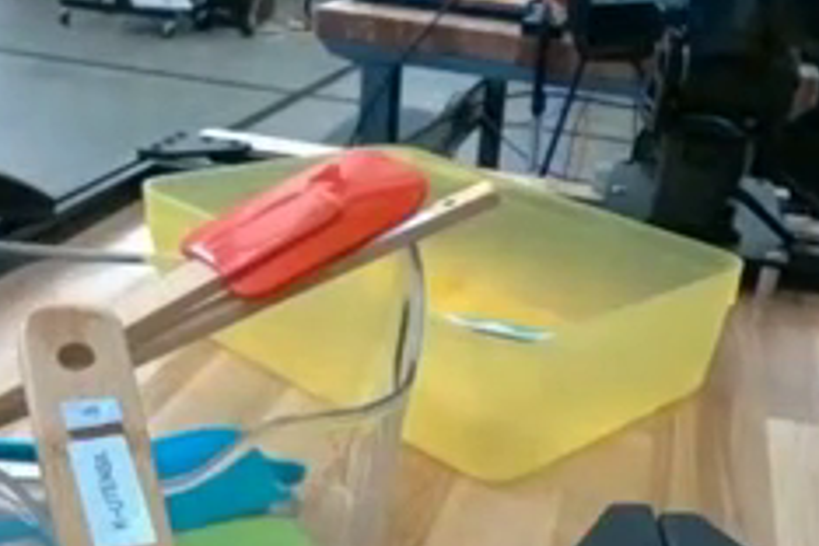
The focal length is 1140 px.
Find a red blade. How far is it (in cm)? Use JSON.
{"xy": [344, 201], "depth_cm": 42.4}
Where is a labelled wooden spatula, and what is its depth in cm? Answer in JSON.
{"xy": [89, 414], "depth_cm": 25.3}
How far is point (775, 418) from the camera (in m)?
0.585
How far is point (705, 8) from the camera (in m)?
0.550
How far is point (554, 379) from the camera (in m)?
0.485
